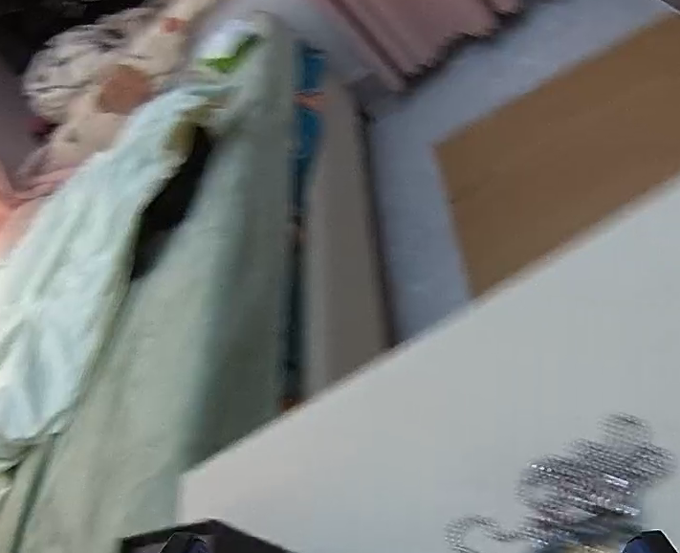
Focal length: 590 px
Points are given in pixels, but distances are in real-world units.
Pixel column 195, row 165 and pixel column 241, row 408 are 44.8 cm apart.
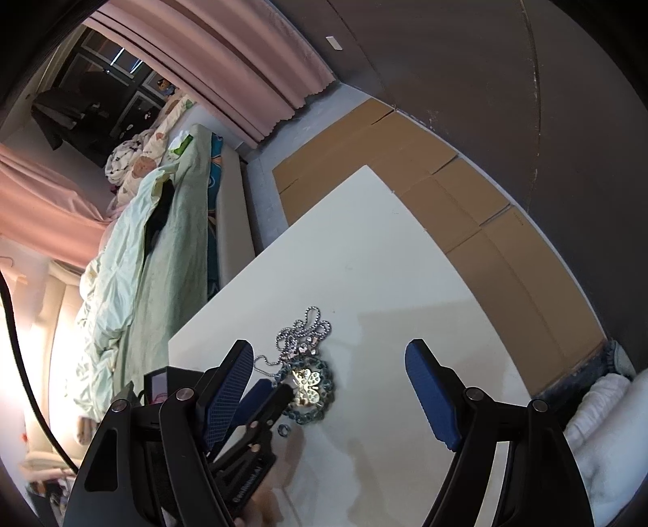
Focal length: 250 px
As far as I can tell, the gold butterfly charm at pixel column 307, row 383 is 21.0 cm from the camera.
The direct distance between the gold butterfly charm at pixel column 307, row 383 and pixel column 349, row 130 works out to 114.0 cm.
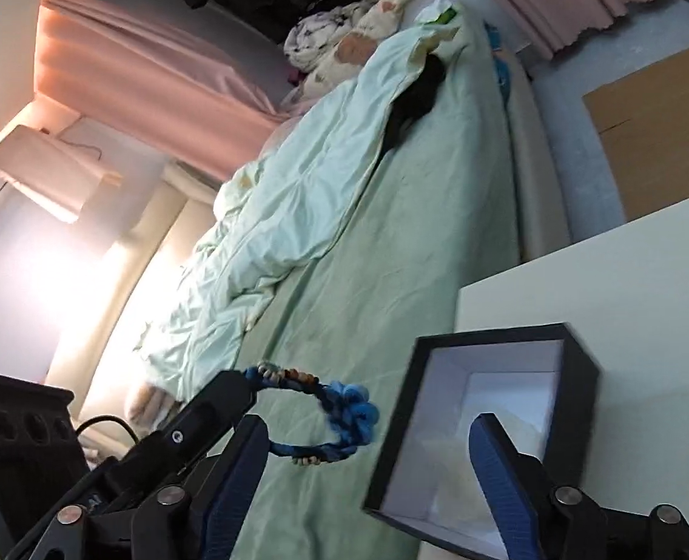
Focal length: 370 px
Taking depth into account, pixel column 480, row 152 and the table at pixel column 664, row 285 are 36.8 cm apart.
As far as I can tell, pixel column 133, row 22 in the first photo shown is 201.8 cm from the camera.
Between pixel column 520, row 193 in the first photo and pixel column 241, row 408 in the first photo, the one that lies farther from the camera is pixel column 520, row 193 in the first photo.
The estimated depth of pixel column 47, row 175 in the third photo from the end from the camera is 185.8 cm.
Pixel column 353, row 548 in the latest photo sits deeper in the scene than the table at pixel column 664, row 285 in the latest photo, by 8.5 cm.
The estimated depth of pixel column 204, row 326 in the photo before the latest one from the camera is 33.4 cm.
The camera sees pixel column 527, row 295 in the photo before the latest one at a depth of 46.1 cm.
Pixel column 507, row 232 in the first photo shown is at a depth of 104.4 cm.
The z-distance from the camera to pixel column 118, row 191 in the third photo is 212.5 cm.
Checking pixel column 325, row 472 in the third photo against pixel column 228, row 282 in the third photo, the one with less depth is pixel column 325, row 472 in the third photo.
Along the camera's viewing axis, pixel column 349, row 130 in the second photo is 102.4 cm out.
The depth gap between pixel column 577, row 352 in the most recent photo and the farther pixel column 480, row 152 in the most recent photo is 33.4 cm.
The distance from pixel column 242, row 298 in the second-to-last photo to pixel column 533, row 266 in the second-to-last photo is 64.7 cm.
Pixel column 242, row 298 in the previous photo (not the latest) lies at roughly 30.1 cm from the camera.
